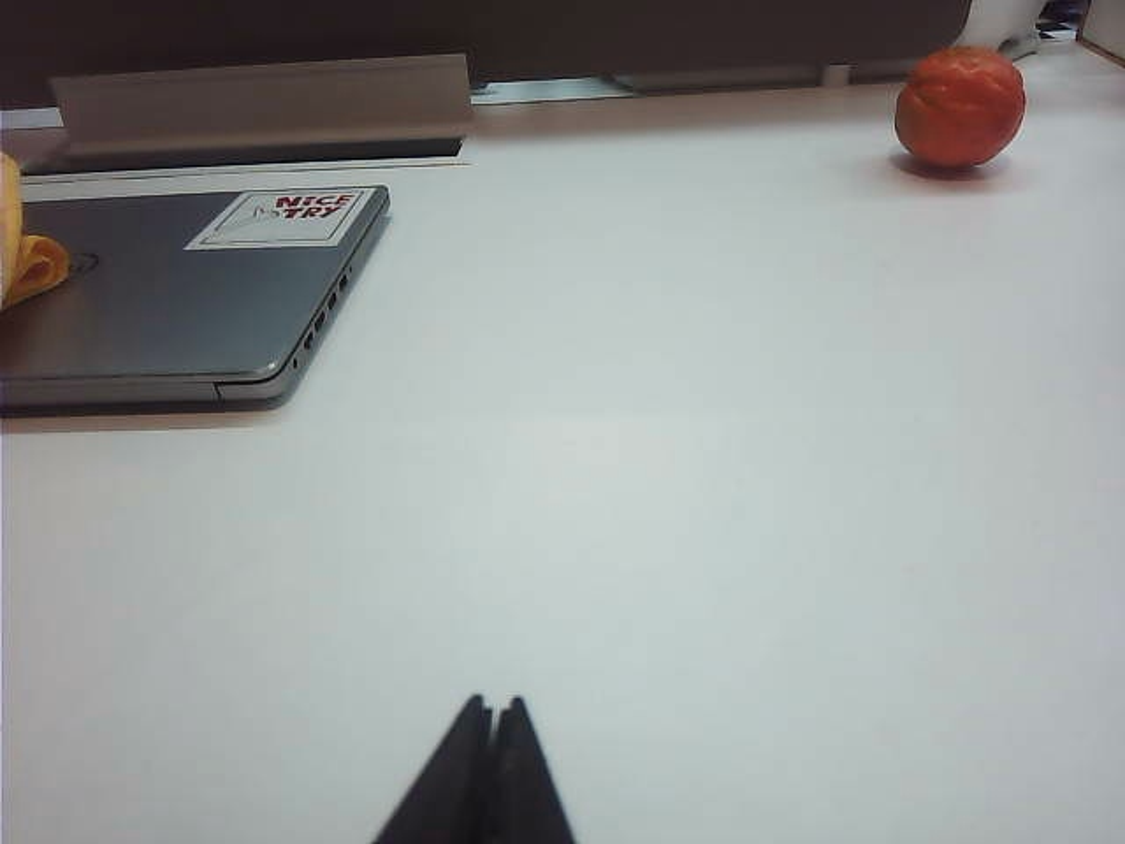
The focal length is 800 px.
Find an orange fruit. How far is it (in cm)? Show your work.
Location: (958, 113)
Opposite edges: (960, 46), (960, 166)
Size in pixels = 166 - 46 = 120 px
Real size: about 7.2 cm
Depth = focal length * real size / size in pixels = 800 * 7.2 / 120 = 48.0 cm
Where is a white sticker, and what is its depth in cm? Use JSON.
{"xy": [264, 218], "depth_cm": 49.2}
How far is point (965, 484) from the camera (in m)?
0.296
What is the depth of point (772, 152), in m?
0.584
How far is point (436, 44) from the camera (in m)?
0.693
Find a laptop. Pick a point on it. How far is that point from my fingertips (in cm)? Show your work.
Where the fingertips would meet: at (497, 730), depth: about 9.6 cm
Laptop: at (197, 303), depth: about 40.4 cm
Forward = object depth - fingertip depth = 40.4 - 9.6 = 30.8 cm
Right of the fingertips: about -18.0 cm
Down from the fingertips: about -9.6 cm
Straight-line distance = sqrt(forward^2 + right^2 + down^2) = sqrt(30.8^2 + (-18.0)^2 + (-9.6)^2) = 36.9 cm
